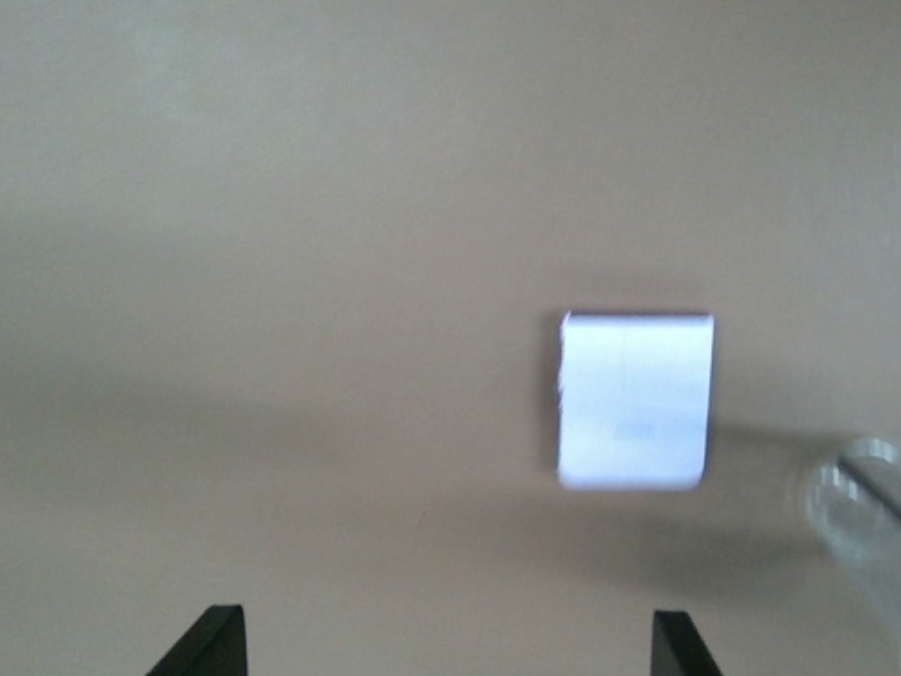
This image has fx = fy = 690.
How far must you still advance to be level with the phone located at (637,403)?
18.4 cm along the approach axis.

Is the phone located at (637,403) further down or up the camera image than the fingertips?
The phone located at (637,403) is further up in the camera image.

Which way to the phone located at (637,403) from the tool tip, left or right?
Right, I think.

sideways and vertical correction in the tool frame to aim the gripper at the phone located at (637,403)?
The gripper should go 8.0 cm to the right and 2.4 cm up.

